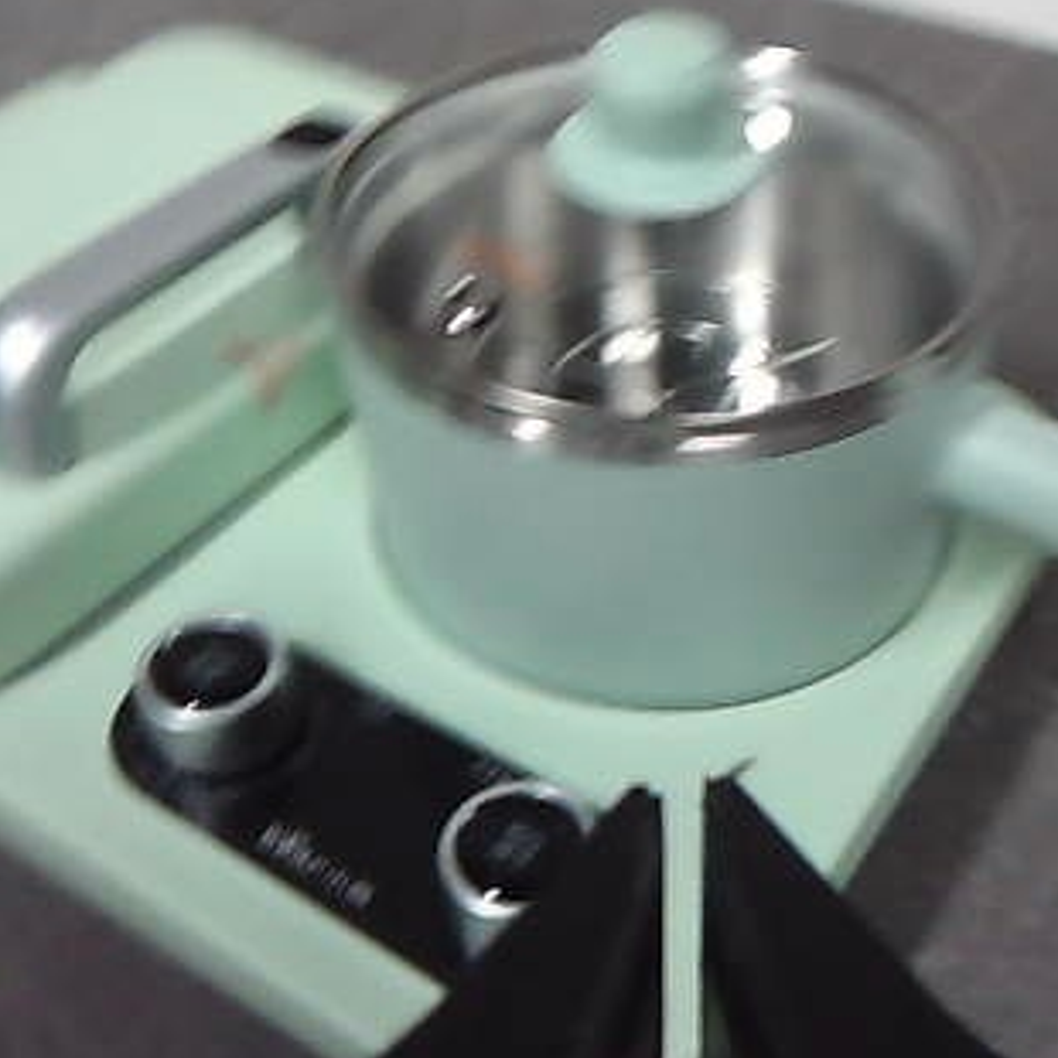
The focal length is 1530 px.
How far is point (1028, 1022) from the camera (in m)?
0.363
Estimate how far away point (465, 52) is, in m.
0.719
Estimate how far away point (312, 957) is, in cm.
31.3
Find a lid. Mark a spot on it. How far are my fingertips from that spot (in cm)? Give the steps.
Where the fingertips would meet: pixel (688, 835), depth ≈ 12.3 cm
Lid: pixel (537, 247), depth ≈ 40.4 cm
Forward = object depth - fingertip depth = 40.4 - 12.3 = 28.1 cm
Right of the fingertips ≈ -3.7 cm
Down from the fingertips ≈ -8.7 cm
Total distance = sqrt(forward^2 + right^2 + down^2) = sqrt(28.1^2 + (-3.7)^2 + (-8.7)^2) = 29.6 cm
